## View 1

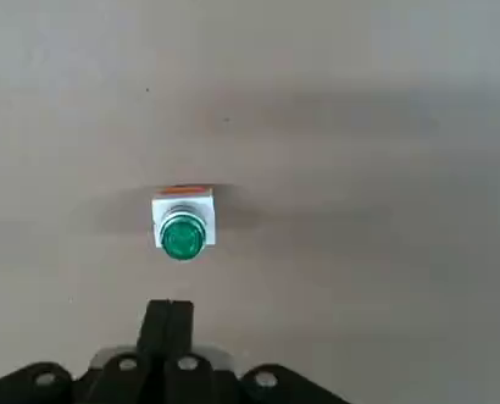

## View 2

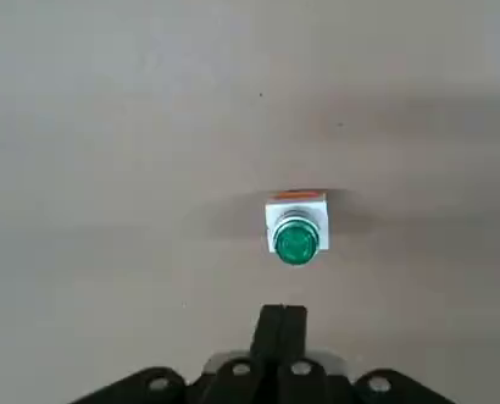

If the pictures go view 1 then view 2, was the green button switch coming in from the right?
No
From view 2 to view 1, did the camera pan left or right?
Right
